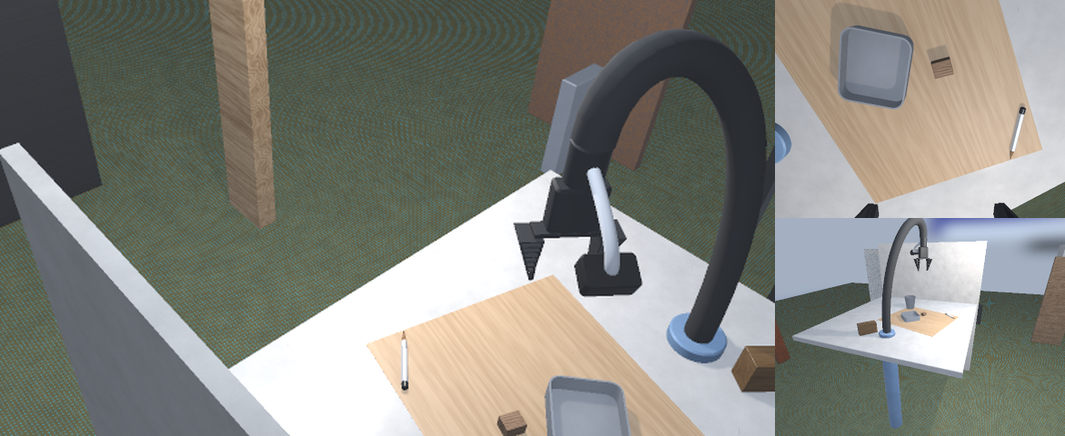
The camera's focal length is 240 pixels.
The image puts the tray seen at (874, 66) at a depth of 414 millimeters.
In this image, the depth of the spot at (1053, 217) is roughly 1459 millimeters.
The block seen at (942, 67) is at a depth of 386 millimeters.
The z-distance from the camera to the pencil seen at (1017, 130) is 433 millimeters.
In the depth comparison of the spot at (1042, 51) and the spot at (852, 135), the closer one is the spot at (1042, 51).
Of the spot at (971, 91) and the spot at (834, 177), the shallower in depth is the spot at (971, 91).
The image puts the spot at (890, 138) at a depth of 471 millimeters.
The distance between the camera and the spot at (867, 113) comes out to 453 millimeters.
